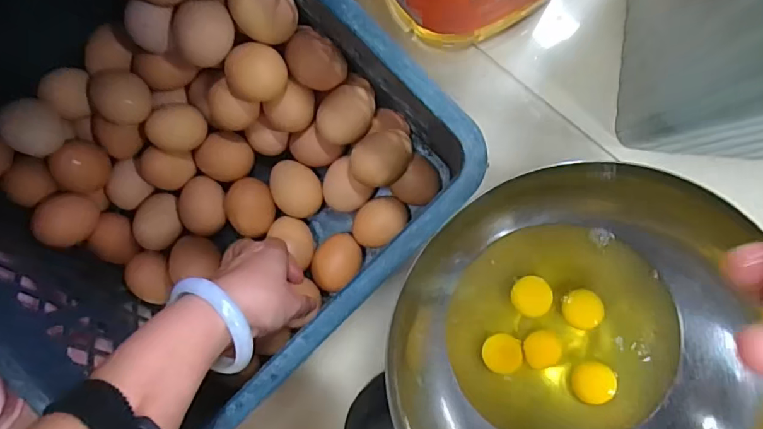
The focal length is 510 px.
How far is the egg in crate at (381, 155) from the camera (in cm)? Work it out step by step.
Edge pixels: (349, 156), (412, 156)
True size ~ 5.2 cm
Apparent size = 412 - 349 = 63 px
Depth = focal length * true size / apparent size = 510 * 5.2 / 63 = 42.1 cm
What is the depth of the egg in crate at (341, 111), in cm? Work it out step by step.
Edge pixels: (345, 84), (345, 145)
True size ~ 5.1 cm
Apparent size = 145 - 84 = 61 px
Depth = focal length * true size / apparent size = 510 * 5.1 / 61 = 42.6 cm
